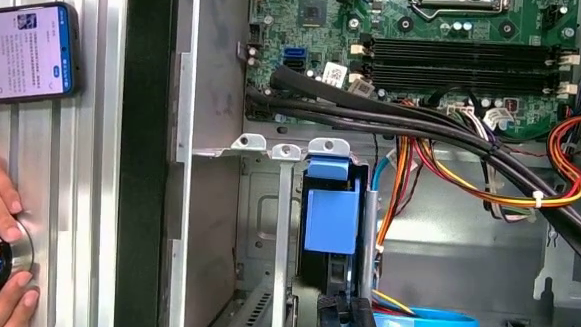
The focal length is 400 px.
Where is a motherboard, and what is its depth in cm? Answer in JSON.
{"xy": [385, 5], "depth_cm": 29.8}
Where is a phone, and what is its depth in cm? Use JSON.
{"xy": [38, 35], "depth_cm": 32.7}
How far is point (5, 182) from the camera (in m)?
0.336
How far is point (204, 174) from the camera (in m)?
0.243
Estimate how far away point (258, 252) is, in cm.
32.4
